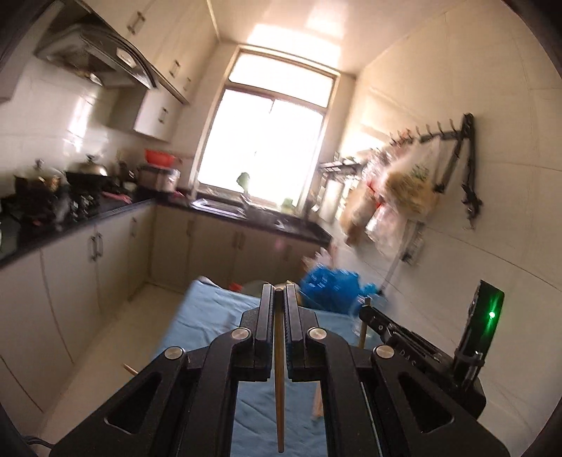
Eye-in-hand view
Prompt: Which of the two, the surface at (395, 263) or the surface at (275, 122), is further from the camera?
Response: the surface at (275, 122)

Prompt: camera to the surface at (247, 140) distance pls
Round it. Spell it out.
Response: two hundred seven centimetres

Prompt: Give me the direct distance from the surface at (145, 147) to the surface at (247, 140). Round it. Spell it out.
Response: one hundred nine centimetres

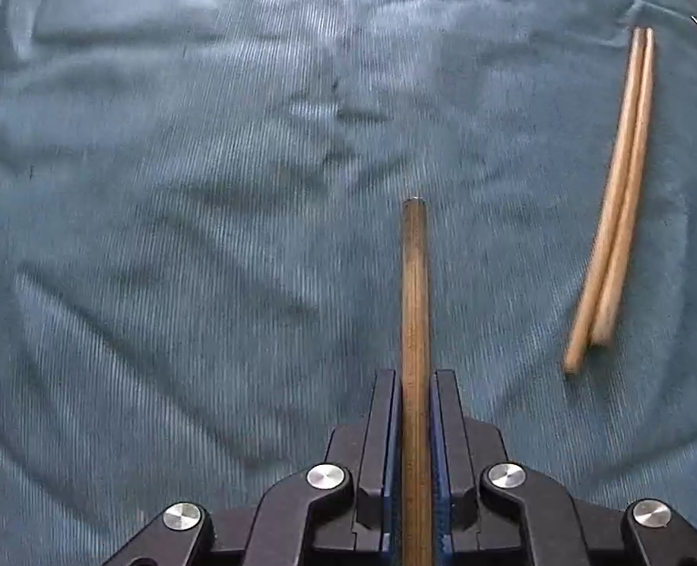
Prompt: Which of the two, the surface at (258, 171) or the surface at (375, 20), is further from the camera?
Response: the surface at (375, 20)

Prompt: camera to the surface at (555, 362) distance pls
Round it. Spell it out.
Response: fourteen centimetres

Prompt: Give me the direct distance from the surface at (502, 324) to the surface at (291, 405). Round it. Spell it out.
Response: seven centimetres

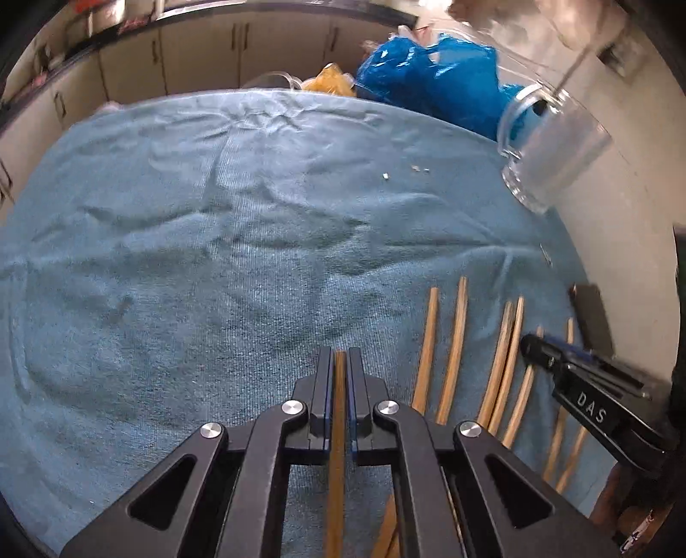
Prompt: Which of the two, the surface at (489, 278) or the surface at (260, 322), is further from the camera?
Response: the surface at (489, 278)

Prompt: camera to the surface at (377, 221) distance pls
Round it. Spell it out.
Response: seventeen centimetres

Prompt: Give me the direct distance from the surface at (377, 221) to the surface at (399, 136). Round it. Spell it out.
Response: thirteen centimetres

